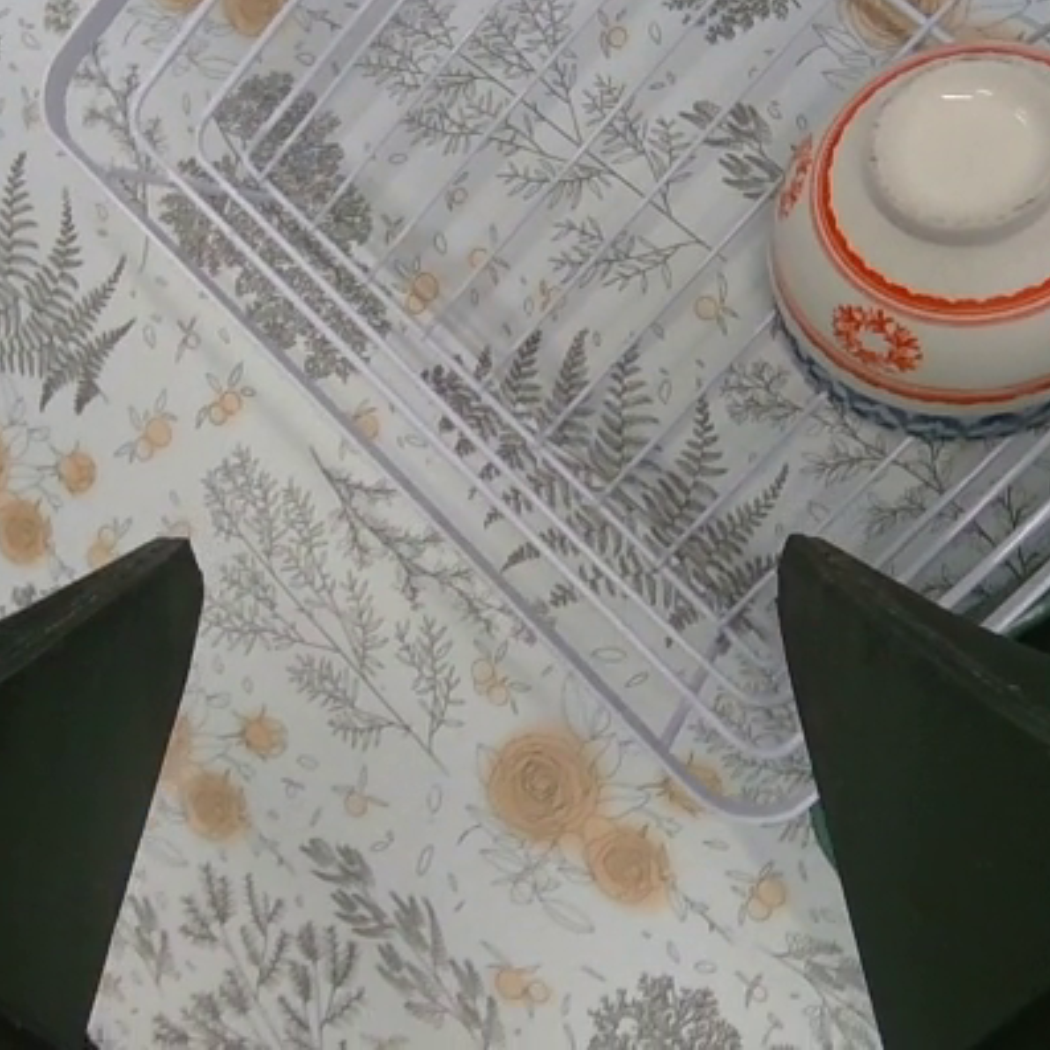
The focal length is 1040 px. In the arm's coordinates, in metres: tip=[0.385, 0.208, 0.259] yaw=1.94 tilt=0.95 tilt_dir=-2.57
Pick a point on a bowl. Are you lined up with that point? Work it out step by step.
Bowl: pixel (974, 236)
Spot straight below the gripper: (669, 511)
Gap right in the picture ≈ 0.088 m
Gap up in the picture ≈ 0.073 m
Picture right, in the arm's axes = (cos(yaw), sin(yaw)) = (cos(1.94), sin(1.94)) = (-0.361, 0.933)
Picture up, in the arm's axes = (-sin(yaw), cos(yaw)) = (-0.933, -0.361)
Move = gap right · picture right + gap up · picture up = 0.088 · (-0.361, 0.933) + 0.073 · (-0.933, -0.361) = (-0.100, 0.056) m
Goal = tip + move = (0.385, 0.208) + (-0.100, 0.056) = (0.285, 0.264) m
Distance to move = √((-0.100)² + 0.056²) = 0.115 m
Lined up (within 0.02 m)? 0.115 ≥ 0.02, so no
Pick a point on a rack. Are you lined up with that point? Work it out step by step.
Rack: pixel (469, 125)
Spot straight below the gripper: (669, 511)
Gap right in the picture ≈ -0.076 m
Gap up in the picture ≈ 0.148 m
Picture right, in the arm's axes = (cos(yaw), sin(yaw)) = (cos(1.94), sin(1.94)) = (-0.361, 0.933)
Picture up, in the arm's axes = (-sin(yaw), cos(yaw)) = (-0.933, -0.361)
Move = gap right · picture right + gap up · picture up = -0.076 · (-0.361, 0.933) + 0.148 · (-0.933, -0.361) = (-0.111, -0.124) m
Goal = tip + move = (0.385, 0.208) + (-0.111, -0.124) = (0.274, 0.084) m
Distance to move = √((-0.111)² + (-0.124)²) = 0.166 m
Lined up (within 0.02 m)? 0.166 ≥ 0.02, so no
